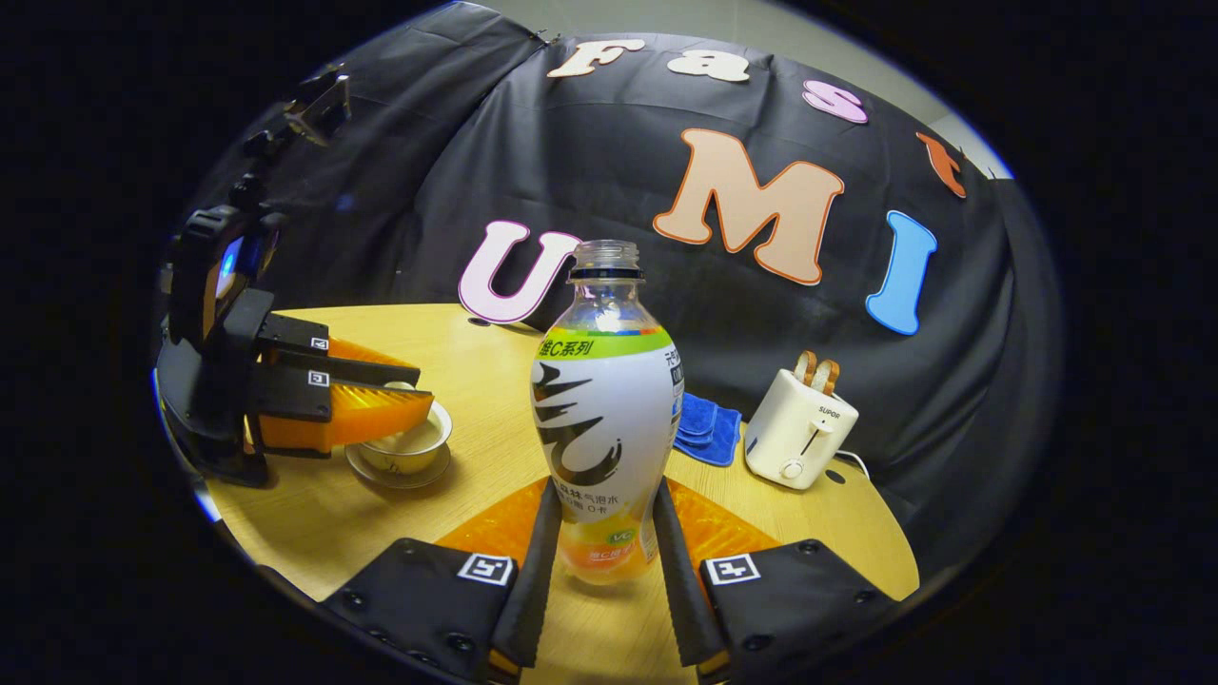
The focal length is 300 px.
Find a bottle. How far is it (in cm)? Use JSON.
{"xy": [606, 379], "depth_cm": 9.5}
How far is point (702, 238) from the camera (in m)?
0.624
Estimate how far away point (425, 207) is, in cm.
77.1
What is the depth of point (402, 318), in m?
0.566
